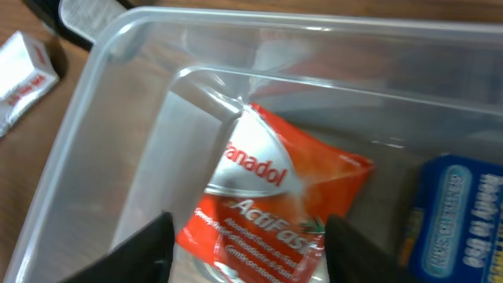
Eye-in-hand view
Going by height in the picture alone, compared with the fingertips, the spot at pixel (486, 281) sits lower.
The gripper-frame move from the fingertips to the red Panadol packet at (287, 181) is 2 cm right, 1 cm up and 2 cm forward.
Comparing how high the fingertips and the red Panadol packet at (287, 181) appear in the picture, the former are lower.
